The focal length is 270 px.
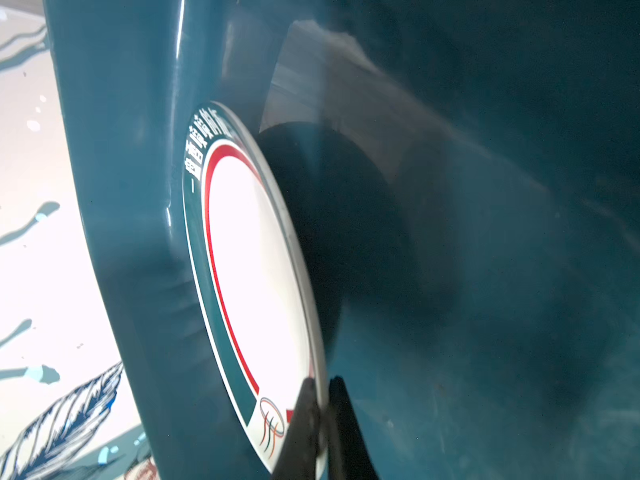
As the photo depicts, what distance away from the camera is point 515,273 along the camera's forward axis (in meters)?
0.07

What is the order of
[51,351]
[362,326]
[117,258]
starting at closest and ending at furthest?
[362,326] < [117,258] < [51,351]

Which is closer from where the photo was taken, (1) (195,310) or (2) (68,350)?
(1) (195,310)

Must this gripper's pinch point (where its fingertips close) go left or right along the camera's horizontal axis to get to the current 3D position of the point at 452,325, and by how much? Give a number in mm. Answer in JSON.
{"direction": "right", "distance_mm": 44}

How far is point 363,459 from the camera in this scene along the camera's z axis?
0.203ft

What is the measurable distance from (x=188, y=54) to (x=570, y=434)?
0.24m

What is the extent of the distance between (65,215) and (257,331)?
33.3 cm

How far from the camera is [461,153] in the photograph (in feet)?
0.24

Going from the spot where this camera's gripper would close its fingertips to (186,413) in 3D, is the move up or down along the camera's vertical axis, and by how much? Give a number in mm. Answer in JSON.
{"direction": "down", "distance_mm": 60}

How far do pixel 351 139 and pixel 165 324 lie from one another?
0.655 ft

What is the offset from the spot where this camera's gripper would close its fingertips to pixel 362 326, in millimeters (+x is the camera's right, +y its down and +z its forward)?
(18, -14, 22)

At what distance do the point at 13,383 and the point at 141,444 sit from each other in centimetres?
23.9

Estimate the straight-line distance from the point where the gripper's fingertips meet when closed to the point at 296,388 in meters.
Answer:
0.04

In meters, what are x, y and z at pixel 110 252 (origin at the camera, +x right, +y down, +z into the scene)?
(-0.180, 0.010, 0.235)

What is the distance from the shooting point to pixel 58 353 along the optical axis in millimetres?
374

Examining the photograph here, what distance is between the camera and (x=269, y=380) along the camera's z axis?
16.1 cm

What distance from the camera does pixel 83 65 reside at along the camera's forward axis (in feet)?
0.52

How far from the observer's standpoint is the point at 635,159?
0.05m

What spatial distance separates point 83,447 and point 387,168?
61.5cm

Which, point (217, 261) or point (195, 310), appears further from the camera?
point (195, 310)

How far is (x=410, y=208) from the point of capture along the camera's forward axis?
9.0 centimetres

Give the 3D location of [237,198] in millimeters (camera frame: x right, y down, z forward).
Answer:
(-45, -21, 149)

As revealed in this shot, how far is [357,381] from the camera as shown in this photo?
12.7cm

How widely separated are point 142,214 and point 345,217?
20.6 centimetres

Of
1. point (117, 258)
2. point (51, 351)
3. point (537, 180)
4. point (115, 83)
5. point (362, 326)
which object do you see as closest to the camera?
point (537, 180)

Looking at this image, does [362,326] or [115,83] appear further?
[115,83]

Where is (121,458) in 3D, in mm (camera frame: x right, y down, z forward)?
(-346, 356, 478)
